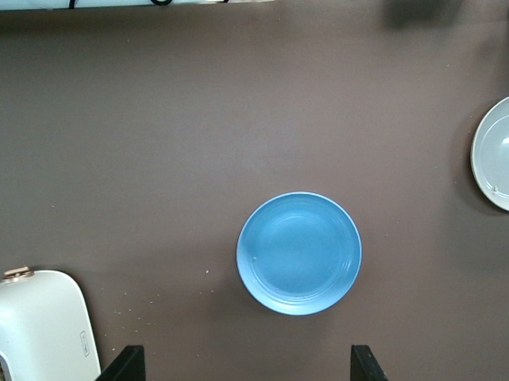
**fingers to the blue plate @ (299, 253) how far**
The blue plate @ (299, 253) lies roughly 40.7 centimetres from the fingertips.

